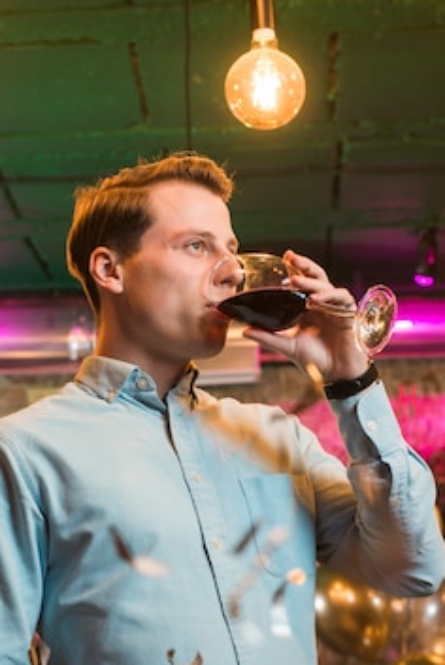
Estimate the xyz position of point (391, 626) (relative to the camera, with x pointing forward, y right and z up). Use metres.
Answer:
(4.73, 0.60, -1.04)

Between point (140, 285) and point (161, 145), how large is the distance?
2.88 meters

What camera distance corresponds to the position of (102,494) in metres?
1.62

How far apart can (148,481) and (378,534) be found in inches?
11.5

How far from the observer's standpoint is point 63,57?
13.0 ft

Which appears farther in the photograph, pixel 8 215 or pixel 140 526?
pixel 8 215

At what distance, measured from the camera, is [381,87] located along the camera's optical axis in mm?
4226

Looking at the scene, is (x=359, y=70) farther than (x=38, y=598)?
Yes

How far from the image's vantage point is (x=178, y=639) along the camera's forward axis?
155 cm

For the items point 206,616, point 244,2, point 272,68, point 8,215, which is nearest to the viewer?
point 206,616

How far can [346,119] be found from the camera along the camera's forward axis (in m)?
4.44

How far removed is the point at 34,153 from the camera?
4.64 m

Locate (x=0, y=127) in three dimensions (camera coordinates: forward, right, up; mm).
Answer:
(4435, -724, 670)

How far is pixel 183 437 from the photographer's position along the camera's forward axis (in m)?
1.75

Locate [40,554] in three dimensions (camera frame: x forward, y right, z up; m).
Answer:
(1.62, -0.22, -0.27)

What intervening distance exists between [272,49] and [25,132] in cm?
195

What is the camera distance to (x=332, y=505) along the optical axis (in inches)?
69.6

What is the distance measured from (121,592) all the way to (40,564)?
0.38 ft

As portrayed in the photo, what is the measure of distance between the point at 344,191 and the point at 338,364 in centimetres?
341

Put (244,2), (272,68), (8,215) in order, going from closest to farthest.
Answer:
(272,68) < (244,2) < (8,215)

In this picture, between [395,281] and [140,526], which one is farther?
[395,281]

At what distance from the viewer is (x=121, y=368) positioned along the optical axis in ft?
5.89

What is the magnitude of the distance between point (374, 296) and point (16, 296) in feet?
14.2
